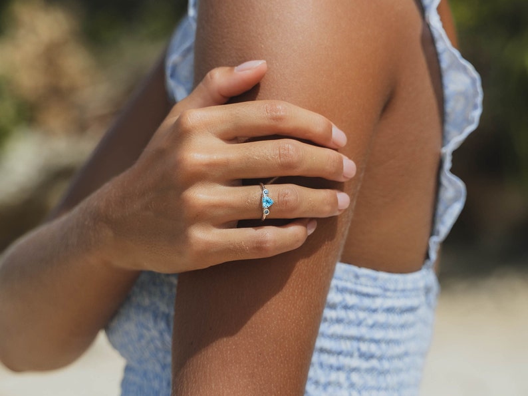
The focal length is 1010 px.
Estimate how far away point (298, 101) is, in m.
0.50
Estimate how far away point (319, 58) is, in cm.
50.2
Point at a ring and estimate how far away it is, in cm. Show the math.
Pixel: (265, 201)
Opposite edges: (263, 184), (263, 220)
Apparent size = 220 - 184 = 36 px
True size ~ 1.8 cm
Depth = focal length * true size / apparent size = 1010 * 1.8 / 36 = 50.5 cm
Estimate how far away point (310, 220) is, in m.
0.52
